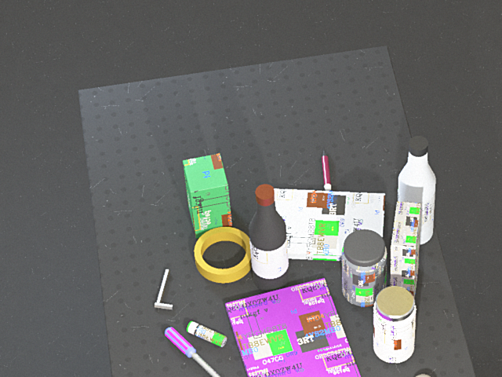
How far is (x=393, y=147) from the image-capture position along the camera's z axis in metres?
3.058

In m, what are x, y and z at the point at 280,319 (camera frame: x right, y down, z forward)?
(0.047, 0.211, 2.829)

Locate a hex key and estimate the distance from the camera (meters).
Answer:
(161, 293), 2.882 meters

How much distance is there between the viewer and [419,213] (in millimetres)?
2745

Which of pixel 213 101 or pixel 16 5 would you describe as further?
pixel 16 5

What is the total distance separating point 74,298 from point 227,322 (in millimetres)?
873

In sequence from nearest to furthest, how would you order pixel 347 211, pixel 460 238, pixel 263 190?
pixel 263 190 < pixel 347 211 < pixel 460 238

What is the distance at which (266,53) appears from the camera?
13.305 ft

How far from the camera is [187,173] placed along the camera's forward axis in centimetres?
288.1

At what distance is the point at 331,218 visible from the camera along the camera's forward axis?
2951 millimetres

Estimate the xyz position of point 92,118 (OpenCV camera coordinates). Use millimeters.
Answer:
(-283, -124, 3132)

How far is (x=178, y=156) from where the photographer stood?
3.069m

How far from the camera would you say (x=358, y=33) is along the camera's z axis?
13.383 feet

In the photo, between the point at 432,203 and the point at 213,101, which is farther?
the point at 213,101

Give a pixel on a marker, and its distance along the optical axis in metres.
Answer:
(325, 171), 3.018 metres

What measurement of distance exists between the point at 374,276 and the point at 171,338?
341 millimetres

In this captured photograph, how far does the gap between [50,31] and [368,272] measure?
159.1 cm

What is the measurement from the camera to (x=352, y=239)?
278.3cm

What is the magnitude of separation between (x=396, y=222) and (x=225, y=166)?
1.391ft
